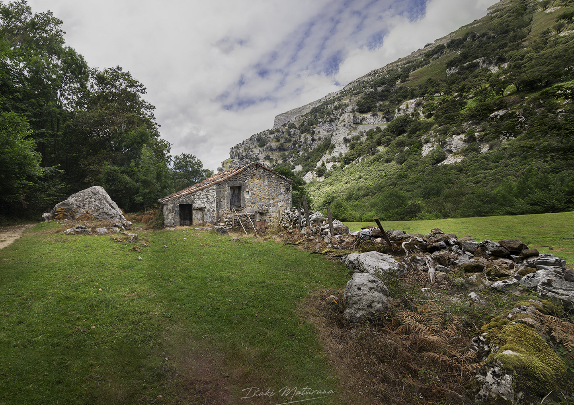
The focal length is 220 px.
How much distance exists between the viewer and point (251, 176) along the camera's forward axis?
20615 millimetres

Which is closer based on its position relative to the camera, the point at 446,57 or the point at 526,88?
the point at 526,88

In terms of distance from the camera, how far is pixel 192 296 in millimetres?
6826

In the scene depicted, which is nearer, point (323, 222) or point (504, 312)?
point (504, 312)

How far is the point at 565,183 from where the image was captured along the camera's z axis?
1175 centimetres

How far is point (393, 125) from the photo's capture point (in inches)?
2111

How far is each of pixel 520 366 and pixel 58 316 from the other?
30.2 ft

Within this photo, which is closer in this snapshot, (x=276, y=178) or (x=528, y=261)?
(x=528, y=261)

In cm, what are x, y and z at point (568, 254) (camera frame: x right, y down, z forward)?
(901, 163, 693)

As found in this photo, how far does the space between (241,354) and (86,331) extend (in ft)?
11.4

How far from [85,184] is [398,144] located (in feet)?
175

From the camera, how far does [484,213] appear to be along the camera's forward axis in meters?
16.7

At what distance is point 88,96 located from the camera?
1071 inches

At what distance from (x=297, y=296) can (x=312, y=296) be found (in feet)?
1.65

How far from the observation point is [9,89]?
1776 centimetres

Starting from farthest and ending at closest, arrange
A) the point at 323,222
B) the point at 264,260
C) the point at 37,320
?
1. the point at 323,222
2. the point at 264,260
3. the point at 37,320

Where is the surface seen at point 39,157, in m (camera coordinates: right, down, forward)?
(-17.48, -3.20, 15.43)

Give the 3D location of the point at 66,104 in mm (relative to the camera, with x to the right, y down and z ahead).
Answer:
(-26238, -11689, 25841)

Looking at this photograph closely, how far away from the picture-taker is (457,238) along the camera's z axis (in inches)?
370

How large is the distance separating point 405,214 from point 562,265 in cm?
1791

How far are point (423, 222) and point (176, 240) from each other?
18846mm

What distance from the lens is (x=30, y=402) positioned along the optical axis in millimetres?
3212

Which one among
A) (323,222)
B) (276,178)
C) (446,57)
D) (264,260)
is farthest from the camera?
(446,57)
